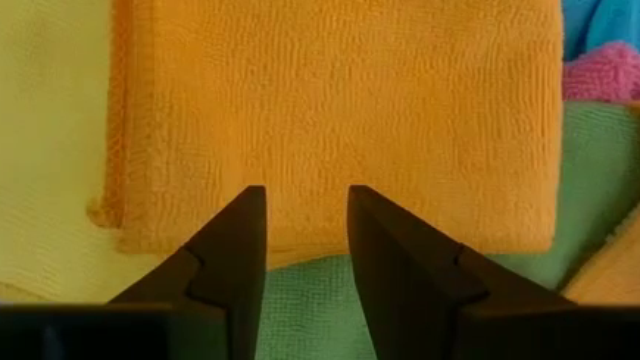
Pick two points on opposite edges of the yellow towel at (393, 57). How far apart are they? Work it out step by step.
Real size: about 14.4 cm
Edge pixels: (114, 45), (559, 65)
Apparent size = sqrt((559 - 114)^2 + (65 - 45)^2) = 445 px
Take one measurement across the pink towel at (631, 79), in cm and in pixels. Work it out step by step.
Real size: about 1.9 cm
Edge pixels: (631, 47), (631, 100)
Apparent size = 100 - 47 = 53 px
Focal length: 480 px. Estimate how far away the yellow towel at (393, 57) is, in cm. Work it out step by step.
Distance = focal length * real size / apparent size = 480 * 14.4 / 445 = 15.5 cm
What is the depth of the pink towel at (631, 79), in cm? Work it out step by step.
Distance = focal length * real size / apparent size = 480 * 1.9 / 53 = 17.2 cm
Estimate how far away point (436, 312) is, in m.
0.06
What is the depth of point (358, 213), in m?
0.10
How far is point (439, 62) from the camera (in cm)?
15.5
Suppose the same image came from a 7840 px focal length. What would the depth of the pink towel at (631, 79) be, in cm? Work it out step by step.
Distance = focal length * real size / apparent size = 7840 * 1.9 / 53 = 281.1 cm
